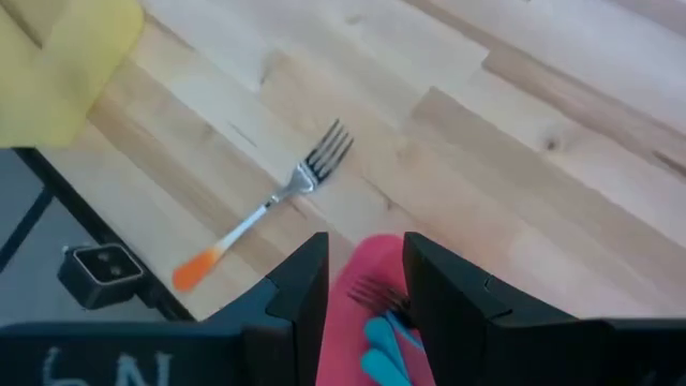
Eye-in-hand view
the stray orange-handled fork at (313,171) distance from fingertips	0.185m
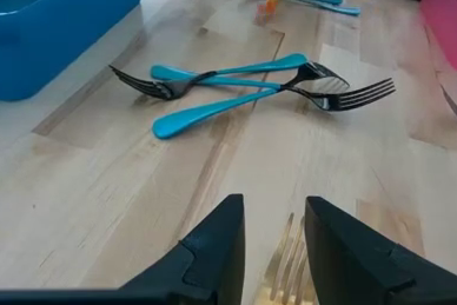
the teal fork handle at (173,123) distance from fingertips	0.178m
